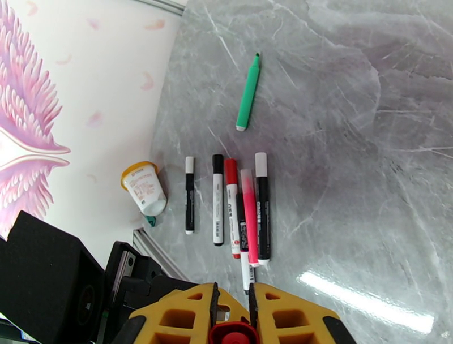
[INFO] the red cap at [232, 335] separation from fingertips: 2.7 cm
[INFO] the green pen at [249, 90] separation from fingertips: 29.6 cm
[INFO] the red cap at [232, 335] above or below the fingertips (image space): below
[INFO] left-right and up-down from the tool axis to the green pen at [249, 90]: right 2.2 cm and up 3.8 cm
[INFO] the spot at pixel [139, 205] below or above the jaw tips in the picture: above
